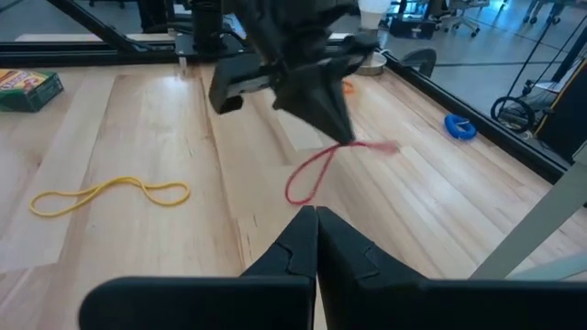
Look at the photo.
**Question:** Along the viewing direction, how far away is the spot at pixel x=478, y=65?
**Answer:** Close to 129.3 inches.

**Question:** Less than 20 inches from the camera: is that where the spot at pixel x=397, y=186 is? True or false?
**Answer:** true

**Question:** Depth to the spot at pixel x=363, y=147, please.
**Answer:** Maybe 15.5 inches.

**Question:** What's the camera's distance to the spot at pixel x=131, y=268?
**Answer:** 9.2 inches, roughly.

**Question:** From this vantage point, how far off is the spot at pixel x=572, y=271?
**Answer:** 10.4 inches.

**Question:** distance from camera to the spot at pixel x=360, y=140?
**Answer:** Looks like 15.9 inches.

